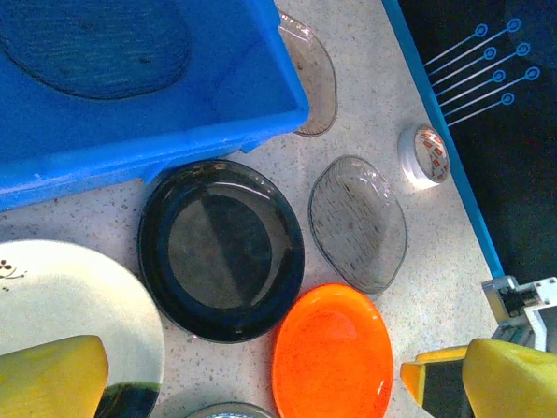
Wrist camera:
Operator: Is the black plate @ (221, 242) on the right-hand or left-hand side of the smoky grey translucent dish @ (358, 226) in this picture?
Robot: left
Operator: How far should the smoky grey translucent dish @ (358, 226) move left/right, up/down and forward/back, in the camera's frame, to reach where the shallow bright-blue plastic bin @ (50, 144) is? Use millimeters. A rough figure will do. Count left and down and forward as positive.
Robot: 249, -58, -171
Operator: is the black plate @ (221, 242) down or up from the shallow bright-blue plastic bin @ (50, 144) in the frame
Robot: down
